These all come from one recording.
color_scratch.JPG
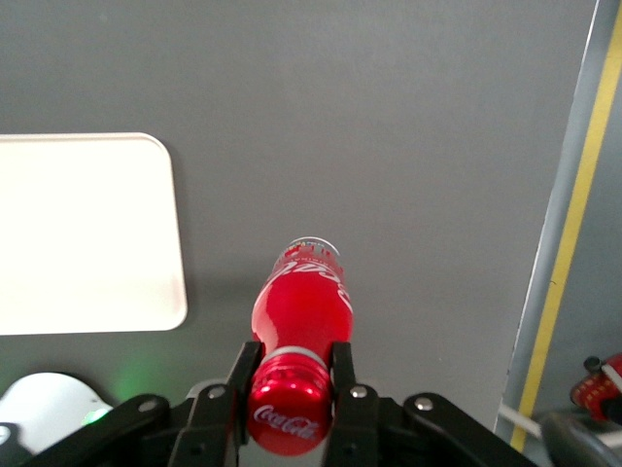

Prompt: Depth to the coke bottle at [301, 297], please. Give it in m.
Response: It's 0.165 m away.

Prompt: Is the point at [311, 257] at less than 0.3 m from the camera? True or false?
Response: true

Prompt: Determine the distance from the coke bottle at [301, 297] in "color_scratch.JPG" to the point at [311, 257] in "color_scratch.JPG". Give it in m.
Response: Best guess: 0.052 m.

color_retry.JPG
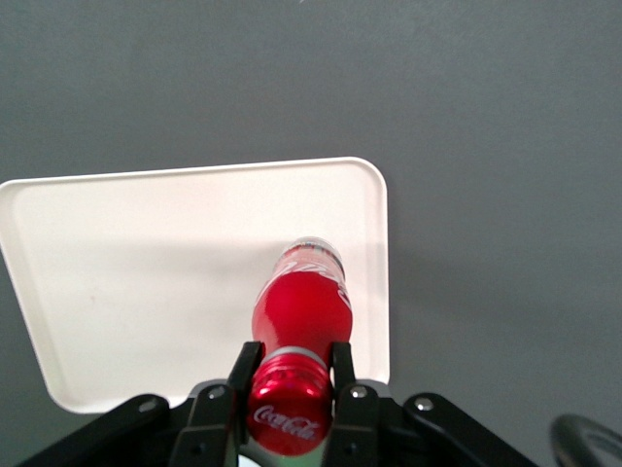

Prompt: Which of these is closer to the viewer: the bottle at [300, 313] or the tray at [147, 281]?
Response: Closer: the bottle

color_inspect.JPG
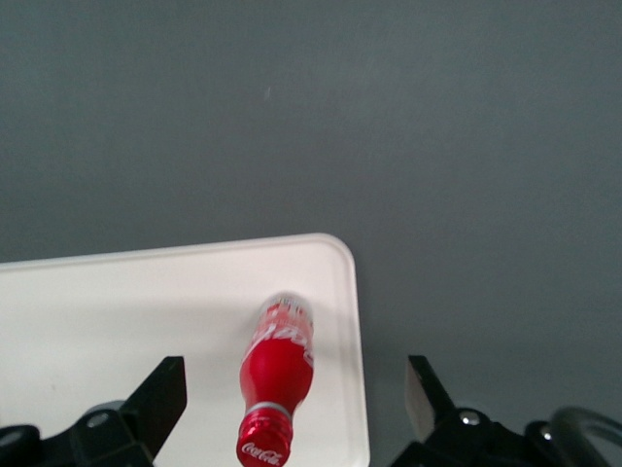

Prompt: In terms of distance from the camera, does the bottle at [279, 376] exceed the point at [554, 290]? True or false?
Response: false

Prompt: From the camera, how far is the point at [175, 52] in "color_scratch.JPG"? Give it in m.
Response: The depth is 0.447 m.

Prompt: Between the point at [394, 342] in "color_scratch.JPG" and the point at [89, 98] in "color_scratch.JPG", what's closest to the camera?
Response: The point at [89, 98] in "color_scratch.JPG" is closest.

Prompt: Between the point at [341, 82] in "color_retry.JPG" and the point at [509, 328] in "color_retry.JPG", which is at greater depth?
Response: The point at [509, 328] in "color_retry.JPG", by depth.

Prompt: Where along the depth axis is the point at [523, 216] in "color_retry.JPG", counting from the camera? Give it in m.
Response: That's 0.365 m.

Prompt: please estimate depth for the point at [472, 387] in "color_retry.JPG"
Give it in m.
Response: Roughly 0.420 m from the viewpoint.

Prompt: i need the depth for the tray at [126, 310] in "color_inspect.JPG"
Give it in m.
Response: Depth: 0.360 m.

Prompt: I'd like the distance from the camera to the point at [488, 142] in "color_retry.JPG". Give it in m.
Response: Its depth is about 0.345 m.

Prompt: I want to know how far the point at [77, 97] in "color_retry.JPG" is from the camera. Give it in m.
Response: It's 0.334 m away.

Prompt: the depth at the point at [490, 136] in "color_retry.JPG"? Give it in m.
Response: It's 0.344 m away.

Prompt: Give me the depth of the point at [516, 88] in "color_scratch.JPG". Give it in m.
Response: The point at [516, 88] in "color_scratch.JPG" sits about 0.476 m away.

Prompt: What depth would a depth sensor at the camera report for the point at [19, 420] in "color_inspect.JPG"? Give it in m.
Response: I'd estimate 0.369 m.

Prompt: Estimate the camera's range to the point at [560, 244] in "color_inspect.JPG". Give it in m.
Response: The point at [560, 244] in "color_inspect.JPG" sits about 0.372 m away.

